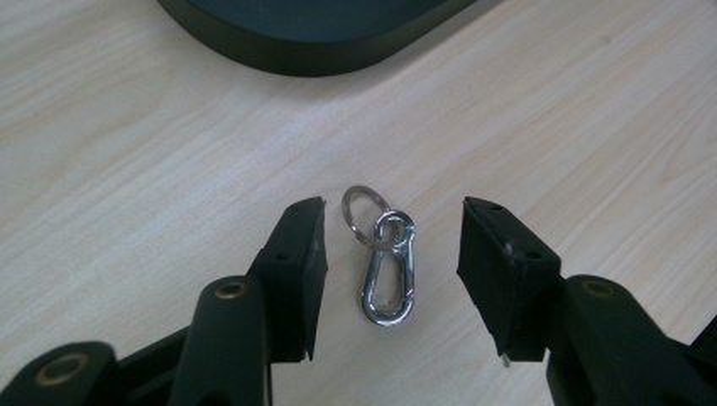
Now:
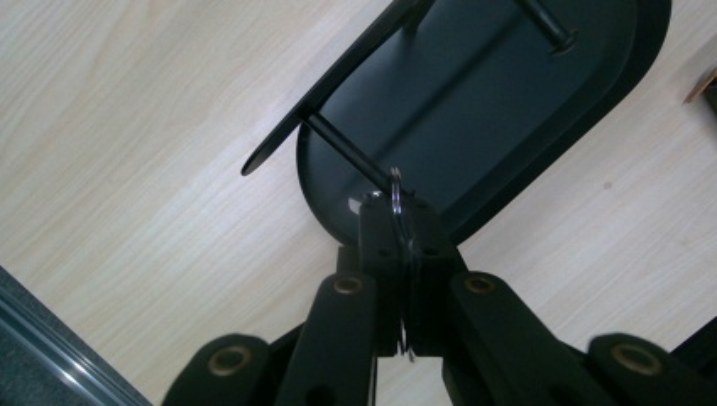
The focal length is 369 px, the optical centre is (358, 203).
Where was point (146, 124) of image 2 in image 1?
out of view
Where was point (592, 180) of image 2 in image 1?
[585, 28]
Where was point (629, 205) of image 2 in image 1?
[635, 75]
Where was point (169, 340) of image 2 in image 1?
out of view
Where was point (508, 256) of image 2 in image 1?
[470, 117]
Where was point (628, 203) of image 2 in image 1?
[633, 72]
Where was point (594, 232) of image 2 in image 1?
[593, 104]
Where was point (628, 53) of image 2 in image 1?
out of view
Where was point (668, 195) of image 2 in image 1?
[681, 71]
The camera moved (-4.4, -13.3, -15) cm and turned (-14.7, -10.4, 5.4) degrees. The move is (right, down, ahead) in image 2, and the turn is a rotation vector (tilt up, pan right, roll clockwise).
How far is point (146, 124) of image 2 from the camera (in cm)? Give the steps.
Match in image 1: out of view, so can't triangulate
Estimated depth ~ 28.2 cm
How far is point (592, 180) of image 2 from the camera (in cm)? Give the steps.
Match in image 1: (585, 28)
Lens distortion: small
Corrected for the turn = (585, 28) rotated by (14.7, 10.4, -5.4) degrees = (725, -187)
Shift in y = -187 - 180 = -367 px
Pixels from centre = -187 - 203 = -390 px
Depth = (focal length * move down - pixels from centre * move ahead) / shift = (369 * (-13.3) - (-390) * (-15)) / (-367) = (-4907.7 - 5850) / (-367) = -10757.7 / (-367) = 29.3 cm
